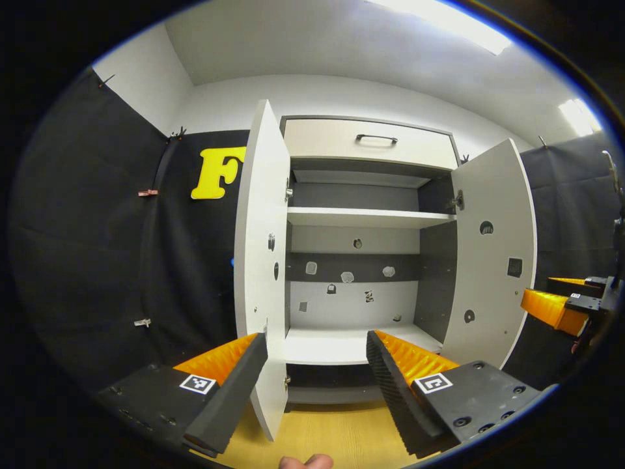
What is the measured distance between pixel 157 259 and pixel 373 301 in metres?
0.975

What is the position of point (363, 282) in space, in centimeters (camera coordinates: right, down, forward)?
(19.3, 20.5, 75.2)

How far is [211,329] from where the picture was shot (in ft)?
2.622

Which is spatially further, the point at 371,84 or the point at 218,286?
the point at 371,84

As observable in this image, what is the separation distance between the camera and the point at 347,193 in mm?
766

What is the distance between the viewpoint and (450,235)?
19.96 inches

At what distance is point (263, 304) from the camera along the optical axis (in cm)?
30.2

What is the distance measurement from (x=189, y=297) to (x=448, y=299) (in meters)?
1.019

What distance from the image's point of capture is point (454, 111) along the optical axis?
3.518 ft

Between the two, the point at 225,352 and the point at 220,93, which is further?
the point at 220,93

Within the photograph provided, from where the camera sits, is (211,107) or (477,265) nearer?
(477,265)

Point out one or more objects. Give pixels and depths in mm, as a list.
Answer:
- cabinet (356,260): 759 mm

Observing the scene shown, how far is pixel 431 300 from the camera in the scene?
0.603 m

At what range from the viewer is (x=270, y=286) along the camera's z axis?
350mm

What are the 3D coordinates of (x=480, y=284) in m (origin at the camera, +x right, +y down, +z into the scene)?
(0.374, 0.124, 0.339)

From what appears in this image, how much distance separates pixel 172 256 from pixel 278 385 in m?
0.769

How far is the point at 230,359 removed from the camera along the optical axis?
0.310 feet

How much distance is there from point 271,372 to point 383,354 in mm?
336
